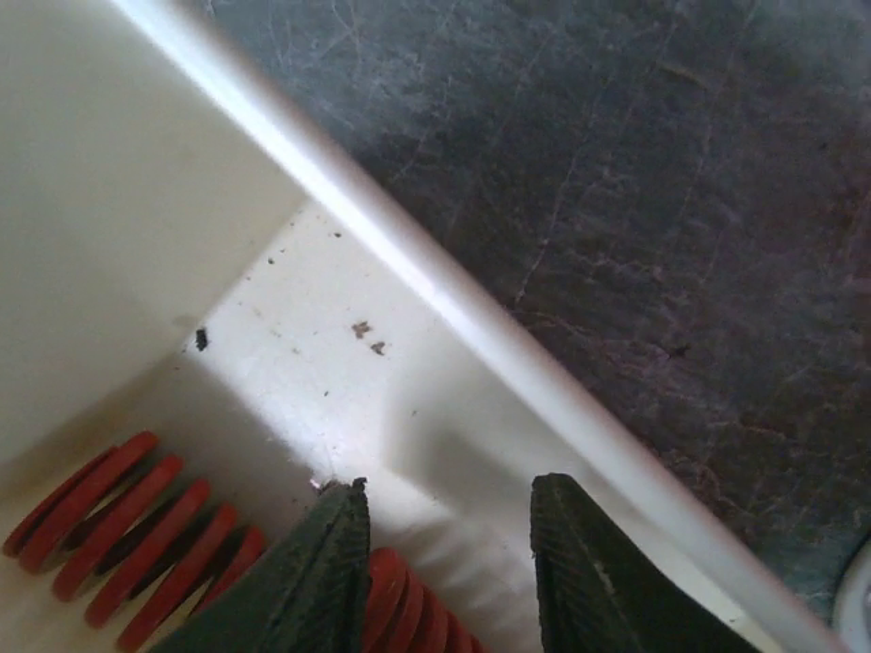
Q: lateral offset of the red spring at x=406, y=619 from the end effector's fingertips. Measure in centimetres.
0.4 cm left
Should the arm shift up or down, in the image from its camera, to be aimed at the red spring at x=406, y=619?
Down
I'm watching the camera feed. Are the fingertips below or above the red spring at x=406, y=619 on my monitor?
Above
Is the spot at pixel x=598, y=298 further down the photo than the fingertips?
No
